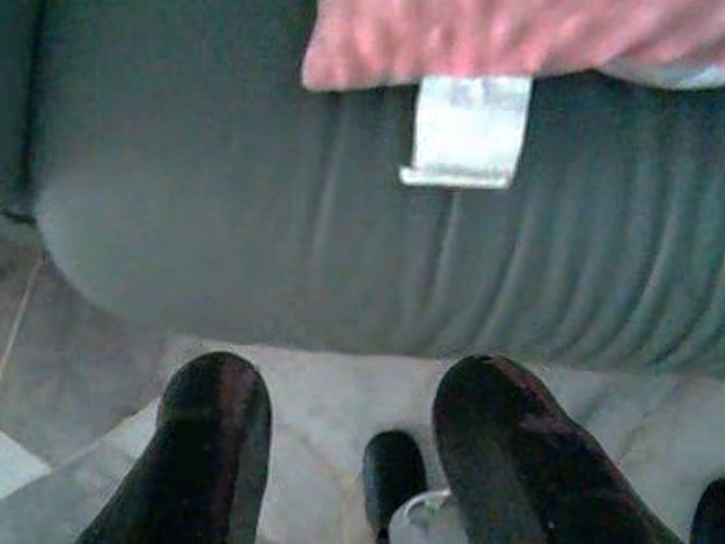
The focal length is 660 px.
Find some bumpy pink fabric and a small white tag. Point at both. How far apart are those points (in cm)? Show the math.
Bumpy pink fabric: pixel (401, 18), depth: about 26.2 cm
Small white tag: pixel (471, 121), depth: about 28.6 cm
Difference in the image plane: about 4.7 cm
Depth difference = 28.6 - 26.2 = 2.4 cm
Distance = sqrt(difference in the image plane^2 + depth difference^2) = sqrt(4.7^2 + 2.4^2) = 5.3 cm
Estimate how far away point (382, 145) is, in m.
0.301
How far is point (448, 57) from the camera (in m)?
0.272
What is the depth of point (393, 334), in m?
0.351
